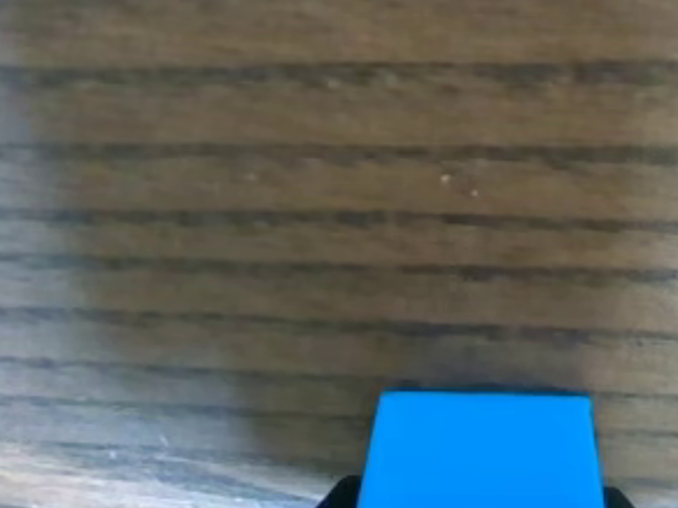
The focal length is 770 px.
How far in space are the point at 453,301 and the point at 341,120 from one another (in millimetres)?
24

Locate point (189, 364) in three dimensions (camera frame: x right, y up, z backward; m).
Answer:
(-0.018, -0.014, -0.099)

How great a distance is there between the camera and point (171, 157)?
86 millimetres

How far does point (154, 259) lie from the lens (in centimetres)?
9.3

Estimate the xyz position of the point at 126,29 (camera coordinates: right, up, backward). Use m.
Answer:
(-0.020, 0.022, -0.080)

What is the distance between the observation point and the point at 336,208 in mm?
85

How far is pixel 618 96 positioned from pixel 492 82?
0.041ft

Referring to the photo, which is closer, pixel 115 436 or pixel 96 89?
pixel 96 89

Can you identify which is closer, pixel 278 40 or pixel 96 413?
pixel 278 40

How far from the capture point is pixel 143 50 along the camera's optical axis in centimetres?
8.1

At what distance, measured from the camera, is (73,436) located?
0.356ft

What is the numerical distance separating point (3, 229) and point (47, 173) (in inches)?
0.41

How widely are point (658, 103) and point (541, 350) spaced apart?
3.2 centimetres

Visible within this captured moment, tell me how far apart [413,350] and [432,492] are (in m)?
0.020

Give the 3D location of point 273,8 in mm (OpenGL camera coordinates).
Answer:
(-6, 23, -76)

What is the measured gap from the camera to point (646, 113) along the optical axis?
73mm

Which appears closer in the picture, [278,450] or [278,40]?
[278,40]

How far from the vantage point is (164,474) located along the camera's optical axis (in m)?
0.109

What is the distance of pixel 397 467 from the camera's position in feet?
0.265

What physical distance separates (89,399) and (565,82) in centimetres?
7.2

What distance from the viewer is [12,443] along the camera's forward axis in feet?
0.365
